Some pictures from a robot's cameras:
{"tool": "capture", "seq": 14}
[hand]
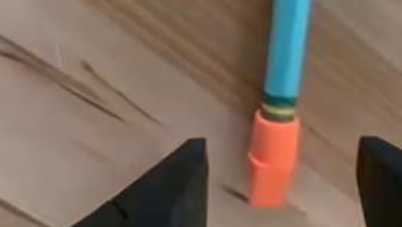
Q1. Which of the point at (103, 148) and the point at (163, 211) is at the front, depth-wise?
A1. the point at (163, 211)

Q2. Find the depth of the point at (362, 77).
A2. 4.9 inches

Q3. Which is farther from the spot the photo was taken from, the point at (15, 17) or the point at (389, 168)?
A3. the point at (15, 17)

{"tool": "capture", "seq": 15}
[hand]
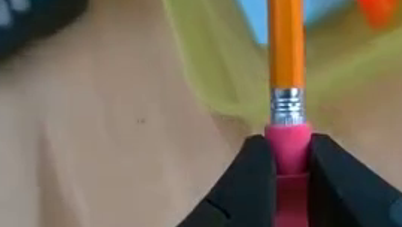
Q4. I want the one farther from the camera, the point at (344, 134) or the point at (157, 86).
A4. the point at (157, 86)

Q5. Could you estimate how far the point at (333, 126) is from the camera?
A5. 7.2 inches

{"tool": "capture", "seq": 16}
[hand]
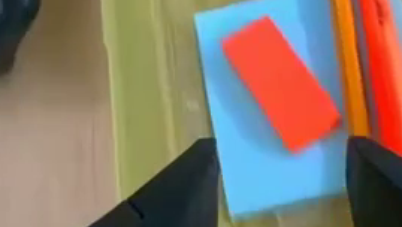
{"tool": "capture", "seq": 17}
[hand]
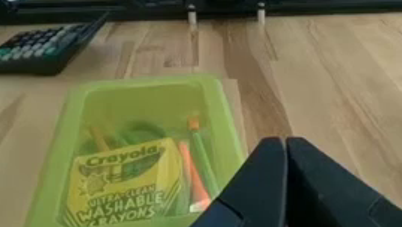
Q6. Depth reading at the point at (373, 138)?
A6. 16.9 inches

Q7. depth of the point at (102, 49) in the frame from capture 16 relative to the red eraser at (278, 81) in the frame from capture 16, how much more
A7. 1.3 inches

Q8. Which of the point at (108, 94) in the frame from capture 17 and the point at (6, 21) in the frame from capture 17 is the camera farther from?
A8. the point at (6, 21) in the frame from capture 17

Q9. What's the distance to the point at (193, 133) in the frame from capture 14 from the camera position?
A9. 5.2 inches

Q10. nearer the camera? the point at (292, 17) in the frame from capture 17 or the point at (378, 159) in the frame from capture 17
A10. the point at (378, 159) in the frame from capture 17

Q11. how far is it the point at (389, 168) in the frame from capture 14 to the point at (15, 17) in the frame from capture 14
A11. 3.6 inches

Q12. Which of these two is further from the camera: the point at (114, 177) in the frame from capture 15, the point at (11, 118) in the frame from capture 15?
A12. the point at (11, 118) in the frame from capture 15

